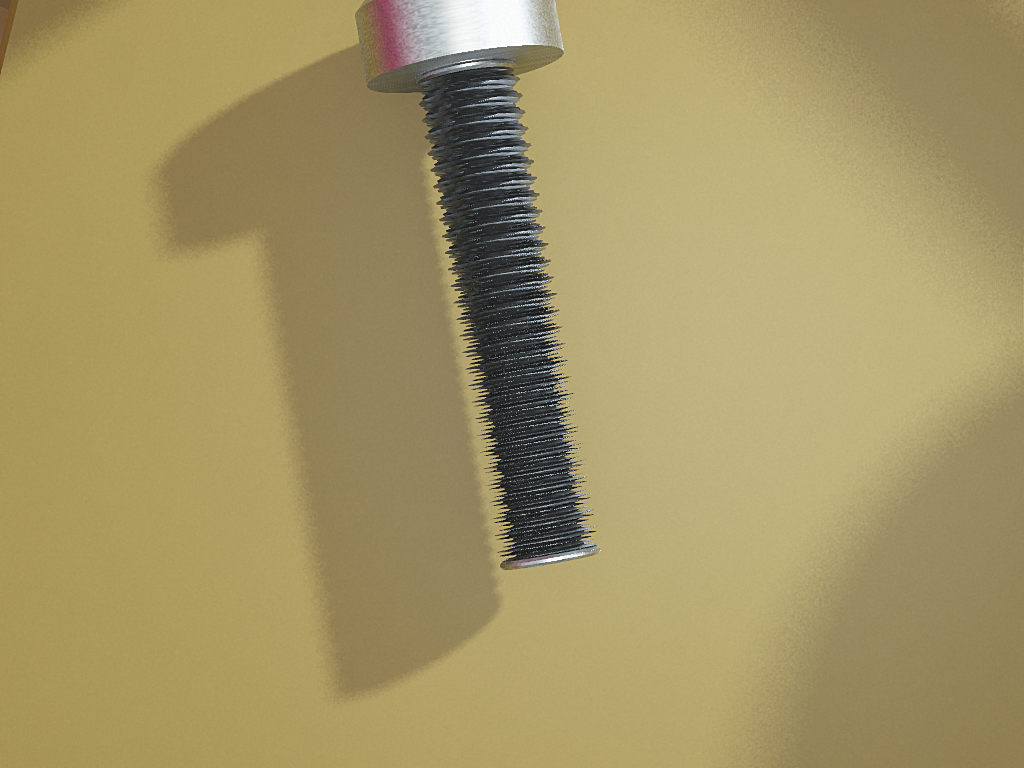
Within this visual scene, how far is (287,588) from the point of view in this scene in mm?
452

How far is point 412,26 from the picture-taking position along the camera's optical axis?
419 millimetres

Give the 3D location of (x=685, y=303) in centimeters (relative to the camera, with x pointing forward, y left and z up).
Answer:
(45.3, -3.4, 1.6)

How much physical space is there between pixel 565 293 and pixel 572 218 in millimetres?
15

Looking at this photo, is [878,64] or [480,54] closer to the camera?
[480,54]

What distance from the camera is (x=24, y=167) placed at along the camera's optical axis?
45.5 centimetres

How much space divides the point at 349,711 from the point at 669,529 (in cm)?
7.2

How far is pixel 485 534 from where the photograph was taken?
0.452 metres

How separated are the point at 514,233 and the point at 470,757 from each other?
10.4 centimetres

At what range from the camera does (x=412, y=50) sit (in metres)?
0.419

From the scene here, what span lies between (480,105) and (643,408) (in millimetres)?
70

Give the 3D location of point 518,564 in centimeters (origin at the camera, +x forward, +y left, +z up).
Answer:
(42.5, -0.1, -3.3)

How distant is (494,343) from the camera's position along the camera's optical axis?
1.404 ft

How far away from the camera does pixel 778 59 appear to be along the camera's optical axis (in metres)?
0.455

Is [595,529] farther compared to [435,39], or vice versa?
[595,529]

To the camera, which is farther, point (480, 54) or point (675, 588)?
point (675, 588)

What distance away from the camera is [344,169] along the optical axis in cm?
45.4
